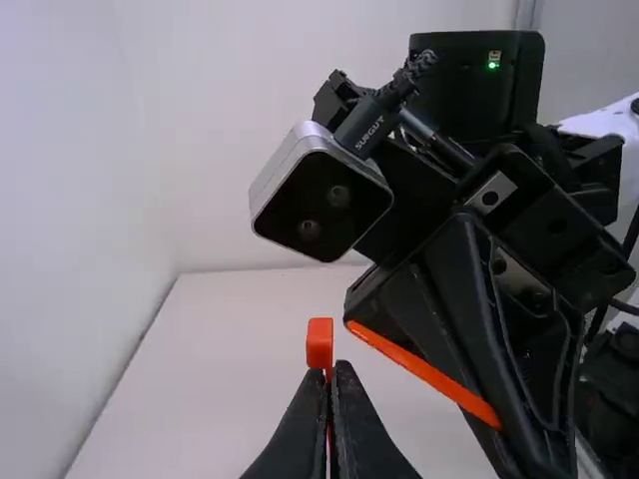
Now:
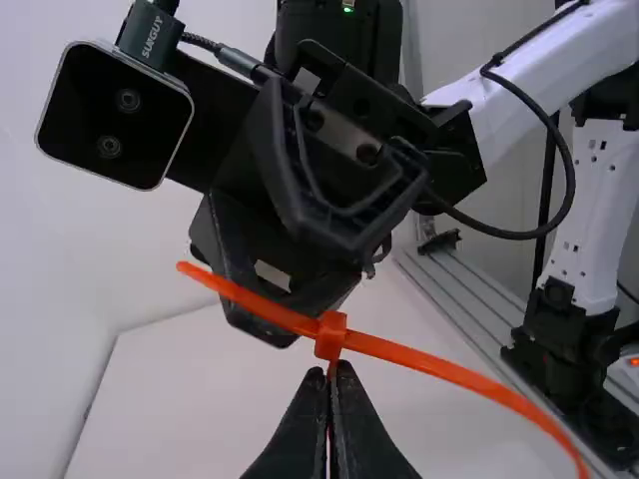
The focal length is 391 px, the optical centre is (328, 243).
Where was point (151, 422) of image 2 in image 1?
[197, 359]
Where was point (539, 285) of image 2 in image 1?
[609, 329]
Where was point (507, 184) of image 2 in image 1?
hidden
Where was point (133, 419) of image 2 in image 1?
[182, 352]
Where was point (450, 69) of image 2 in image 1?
[559, 91]
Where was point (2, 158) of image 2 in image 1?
[124, 94]
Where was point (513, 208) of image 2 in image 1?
hidden
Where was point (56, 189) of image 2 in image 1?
[160, 130]
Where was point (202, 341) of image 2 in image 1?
[253, 300]
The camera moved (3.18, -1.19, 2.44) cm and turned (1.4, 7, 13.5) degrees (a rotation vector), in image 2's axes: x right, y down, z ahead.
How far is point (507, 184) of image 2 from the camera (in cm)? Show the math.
Same point in image 1: hidden, so can't triangulate
Depth by eye ≈ 100.7 cm
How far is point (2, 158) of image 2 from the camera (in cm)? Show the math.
Same point in image 1: (124, 94)
Lens distortion: small
Corrected for the turn = (124, 94) rotated by (-1.4, -7, -13.5) degrees = (30, 154)
Disparity in x = 30 − 2 = 28 px
Pixels from centre = 30 − 328 = -298 px
Depth = (focal length × move right − pixels from centre × move ahead) / disparity = (391 × 3.18 − (-298) × 2.44) / 28 = (1243.38 − (-727.12)) / 28 = 1970.5 / 28 = 70.4 cm
